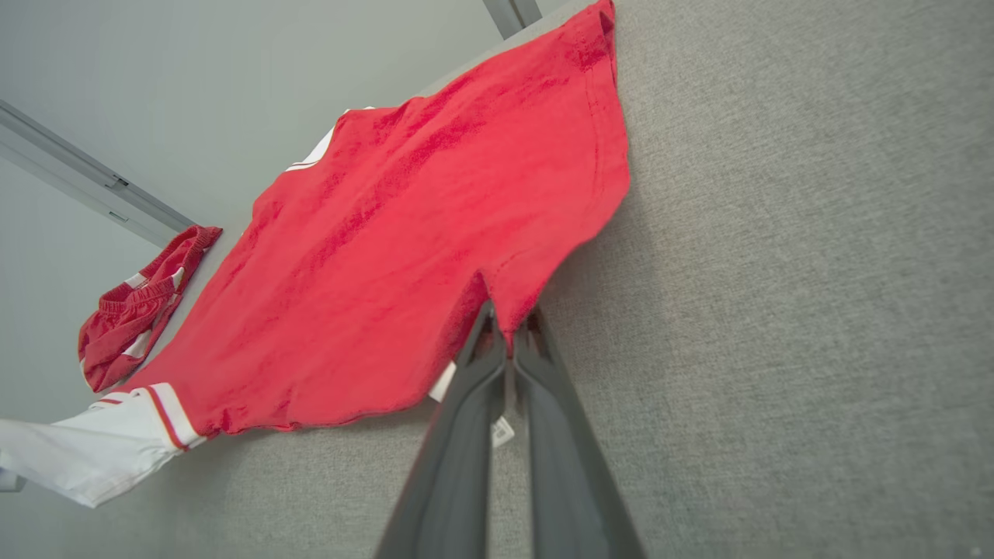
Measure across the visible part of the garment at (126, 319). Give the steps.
Physical size: about 22.1 cm
Endpoints: (87, 382), (184, 231)
Size in the image = sqrt((184 - 87)^2 + (382 - 231)^2) = 179 px
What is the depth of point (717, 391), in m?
0.129
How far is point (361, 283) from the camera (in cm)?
24.6
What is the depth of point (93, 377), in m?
0.422
